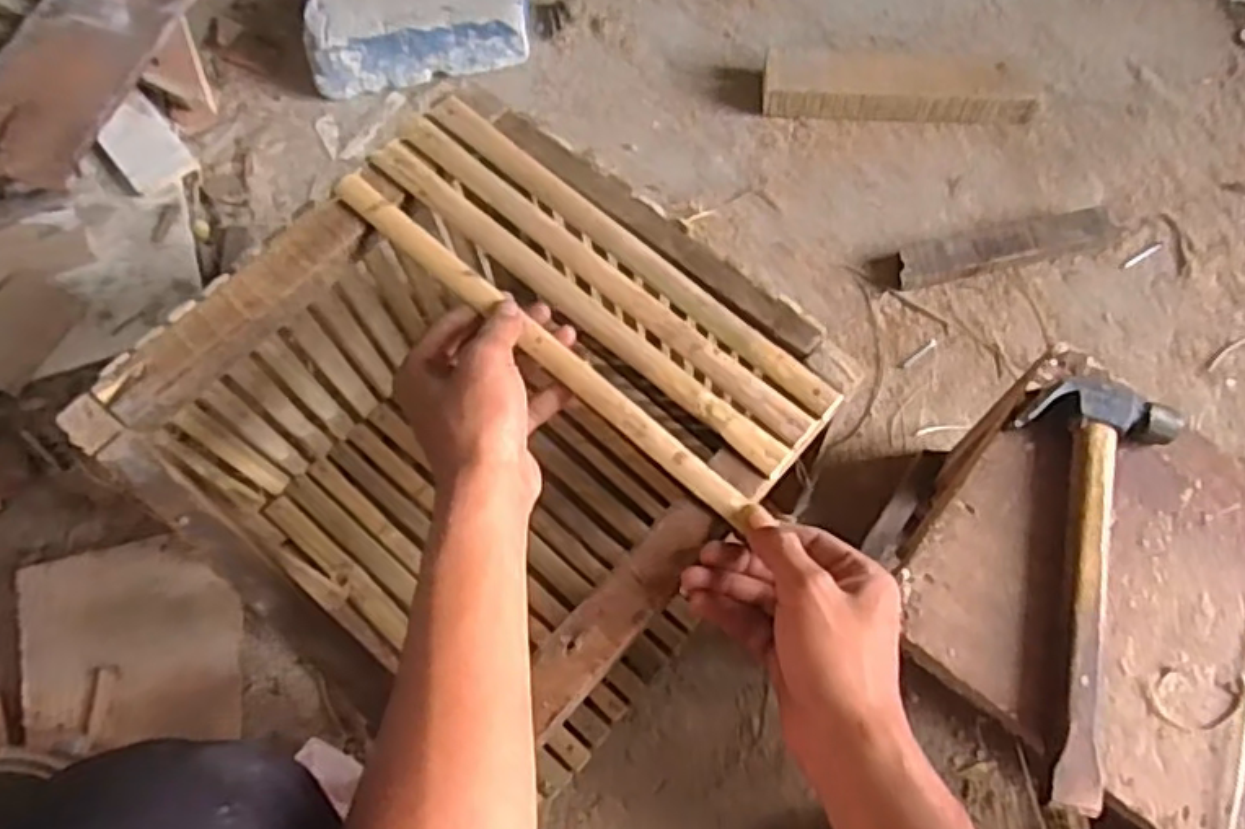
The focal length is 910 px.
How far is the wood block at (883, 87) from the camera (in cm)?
88.3
